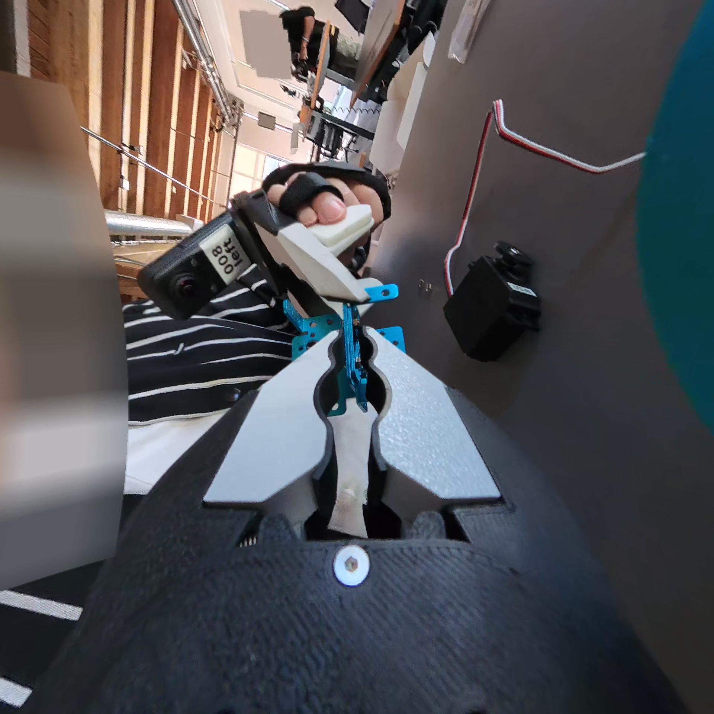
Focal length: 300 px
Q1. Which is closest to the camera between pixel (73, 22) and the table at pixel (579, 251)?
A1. The table at pixel (579, 251).

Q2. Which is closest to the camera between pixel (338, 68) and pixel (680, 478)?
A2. Pixel (680, 478).

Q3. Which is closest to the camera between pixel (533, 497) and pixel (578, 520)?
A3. Pixel (533, 497).

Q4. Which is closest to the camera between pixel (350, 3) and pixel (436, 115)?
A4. Pixel (436, 115).

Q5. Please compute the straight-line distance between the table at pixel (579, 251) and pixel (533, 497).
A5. 0.116 m.

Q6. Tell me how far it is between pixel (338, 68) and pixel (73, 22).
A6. 2.458 m.

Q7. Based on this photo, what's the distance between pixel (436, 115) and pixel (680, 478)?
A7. 0.336 m.

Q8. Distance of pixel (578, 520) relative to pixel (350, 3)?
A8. 5.947 m.

